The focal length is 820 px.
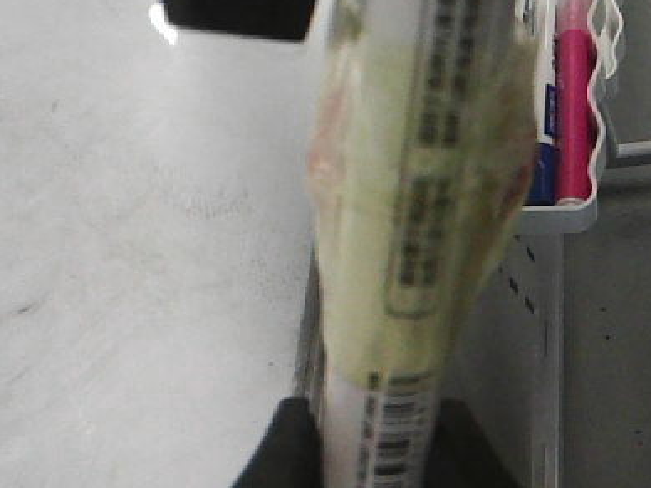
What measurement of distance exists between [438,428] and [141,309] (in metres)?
0.113

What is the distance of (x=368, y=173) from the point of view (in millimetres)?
85

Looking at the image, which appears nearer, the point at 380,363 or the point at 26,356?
the point at 380,363

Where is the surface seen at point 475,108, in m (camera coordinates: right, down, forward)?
(0.015, -0.013, 0.079)

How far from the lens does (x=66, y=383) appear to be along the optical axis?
0.188 metres

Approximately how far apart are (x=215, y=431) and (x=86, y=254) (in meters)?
0.051

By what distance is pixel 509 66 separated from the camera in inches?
3.07

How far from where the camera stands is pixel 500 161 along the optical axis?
0.084m

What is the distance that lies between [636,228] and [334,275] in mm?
1077

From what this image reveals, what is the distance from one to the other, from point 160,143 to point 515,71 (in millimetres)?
147

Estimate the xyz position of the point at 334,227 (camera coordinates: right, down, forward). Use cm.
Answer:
(0.1, -0.2, 9.2)

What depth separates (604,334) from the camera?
41.61 inches

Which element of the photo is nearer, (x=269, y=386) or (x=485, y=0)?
(x=485, y=0)

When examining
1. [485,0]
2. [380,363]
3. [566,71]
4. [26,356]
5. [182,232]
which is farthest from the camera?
[566,71]

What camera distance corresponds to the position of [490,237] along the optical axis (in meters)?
0.091

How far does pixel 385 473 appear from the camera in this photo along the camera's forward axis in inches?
4.16

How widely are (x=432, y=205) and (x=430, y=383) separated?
0.025 m

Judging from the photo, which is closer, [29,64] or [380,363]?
[380,363]

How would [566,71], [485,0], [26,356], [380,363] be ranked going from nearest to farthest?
[485,0]
[380,363]
[26,356]
[566,71]

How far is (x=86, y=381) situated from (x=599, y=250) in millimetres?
1004

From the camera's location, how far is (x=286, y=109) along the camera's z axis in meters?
0.231

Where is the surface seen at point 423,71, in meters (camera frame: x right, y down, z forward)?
(0.009, -0.016, 0.077)

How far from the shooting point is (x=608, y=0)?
0.434 meters
